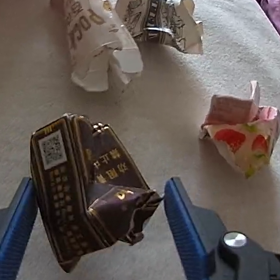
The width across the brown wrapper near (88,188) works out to 0.044 metres.
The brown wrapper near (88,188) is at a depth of 0.109 metres.
